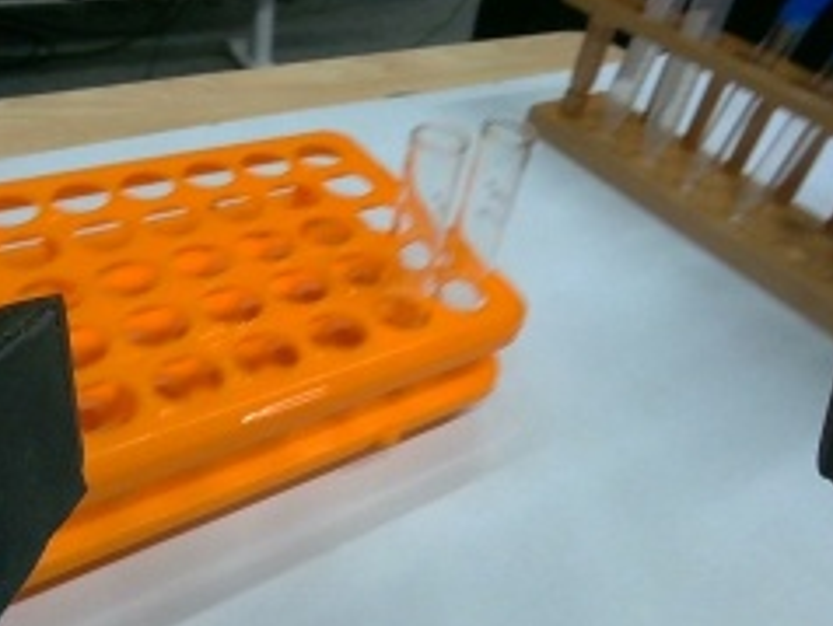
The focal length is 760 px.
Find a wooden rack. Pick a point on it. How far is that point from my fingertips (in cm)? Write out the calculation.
Where the fingertips would meet: at (442, 349), depth ≈ 11.4 cm
Wooden rack: at (792, 246), depth ≈ 36.4 cm
Forward = object depth − fingertip depth = 36.4 − 11.4 = 25.0 cm
Right of the fingertips ≈ 19.0 cm
Down from the fingertips ≈ -3.3 cm
Straight-line distance = √(forward² + right² + down²) = √(25.0² + 19.0² + (-3.3)²) = 31.6 cm
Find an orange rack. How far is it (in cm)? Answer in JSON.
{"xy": [267, 358], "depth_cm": 21.0}
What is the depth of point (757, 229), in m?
0.37
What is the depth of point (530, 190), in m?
0.40
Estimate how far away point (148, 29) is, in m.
1.97
